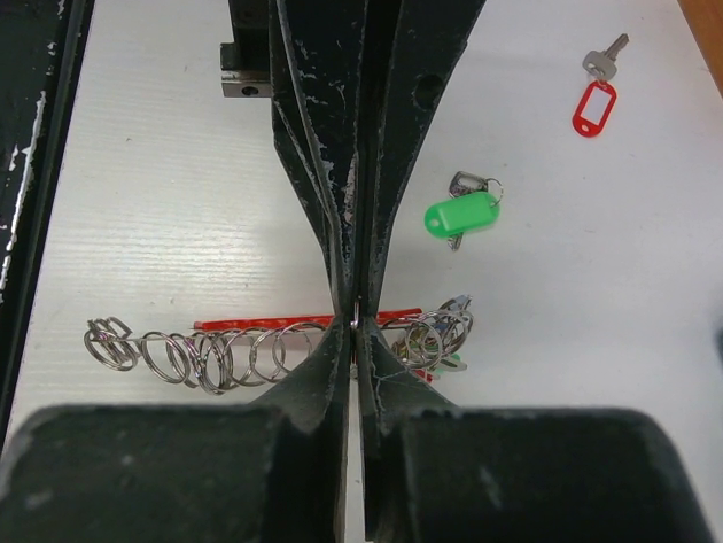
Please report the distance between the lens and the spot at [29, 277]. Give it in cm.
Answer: 23.0 cm
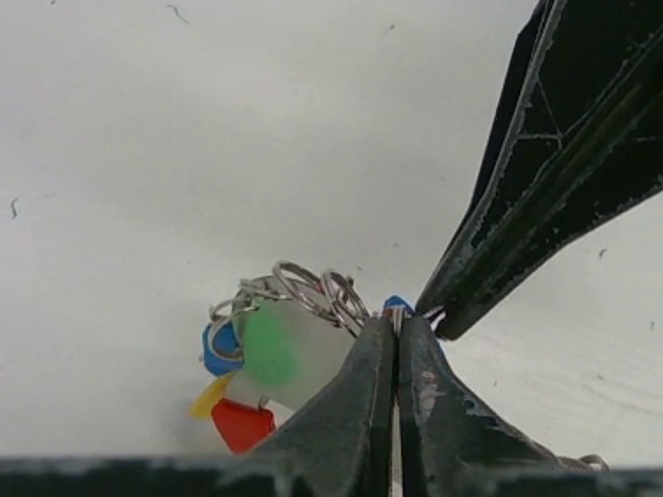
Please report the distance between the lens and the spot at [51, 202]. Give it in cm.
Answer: 28.3 cm
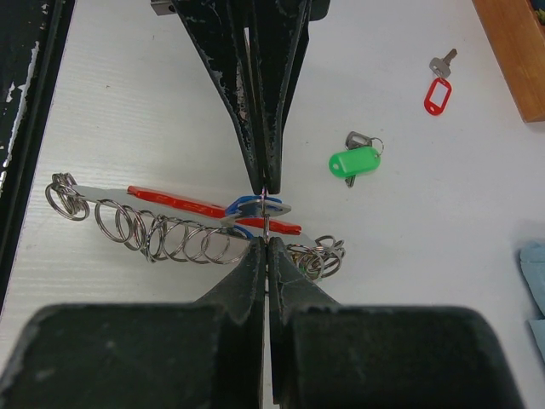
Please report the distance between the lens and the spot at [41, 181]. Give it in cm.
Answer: 21.1 cm
